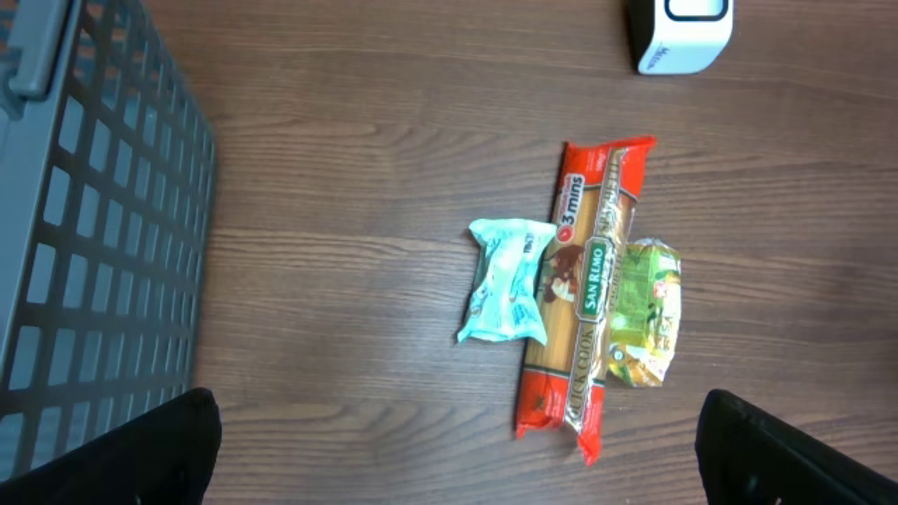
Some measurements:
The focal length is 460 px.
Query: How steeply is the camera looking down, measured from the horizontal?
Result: 76°
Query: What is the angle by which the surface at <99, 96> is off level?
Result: 79°
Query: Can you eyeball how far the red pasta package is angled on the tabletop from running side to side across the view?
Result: 75°
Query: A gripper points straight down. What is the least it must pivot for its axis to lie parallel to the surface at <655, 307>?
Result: 82°
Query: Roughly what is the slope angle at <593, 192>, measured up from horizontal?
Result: 36°
